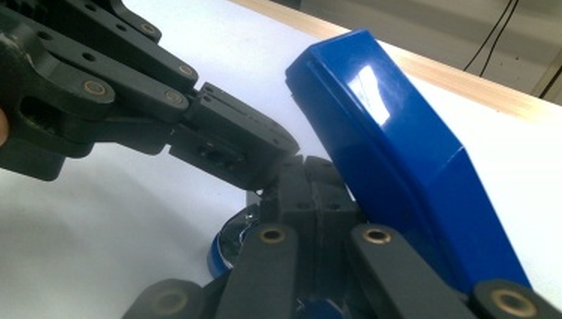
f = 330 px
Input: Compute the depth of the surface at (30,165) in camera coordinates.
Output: about 9.6 cm
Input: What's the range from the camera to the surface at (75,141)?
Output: about 8.0 cm
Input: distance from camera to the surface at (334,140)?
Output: about 7.7 cm
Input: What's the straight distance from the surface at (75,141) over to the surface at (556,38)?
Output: about 137.2 cm
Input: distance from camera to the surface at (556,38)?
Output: about 103.0 cm
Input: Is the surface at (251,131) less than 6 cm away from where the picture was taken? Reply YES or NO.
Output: NO
